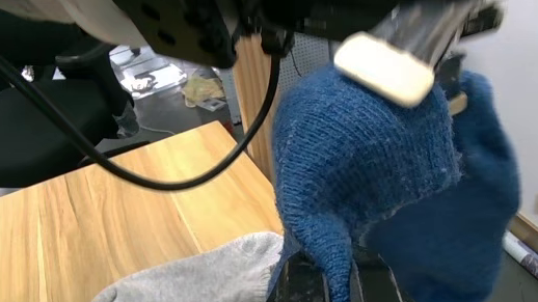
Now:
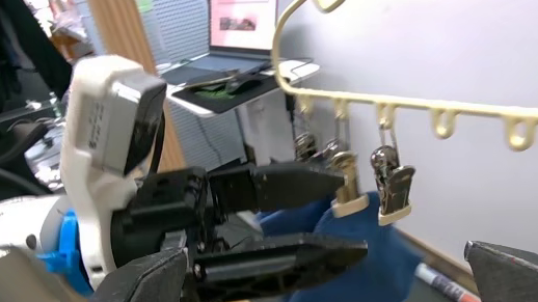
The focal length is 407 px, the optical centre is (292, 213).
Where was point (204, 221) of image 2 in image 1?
moved
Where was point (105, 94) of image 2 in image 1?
out of view
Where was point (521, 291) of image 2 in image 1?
on the gripper
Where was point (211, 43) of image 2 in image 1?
out of view
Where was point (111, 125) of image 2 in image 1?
out of view
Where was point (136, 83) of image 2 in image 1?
out of view
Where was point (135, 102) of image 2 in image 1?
out of view
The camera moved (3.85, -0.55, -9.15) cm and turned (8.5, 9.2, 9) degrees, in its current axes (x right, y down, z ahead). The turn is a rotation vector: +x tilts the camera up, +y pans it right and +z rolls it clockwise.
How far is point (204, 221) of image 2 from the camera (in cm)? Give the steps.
In image 1: it moved, so can't triangulate
Estimated depth ~ 19.9 cm
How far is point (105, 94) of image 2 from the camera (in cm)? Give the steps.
In image 1: out of view, so can't triangulate
Estimated depth ~ 15.4 cm
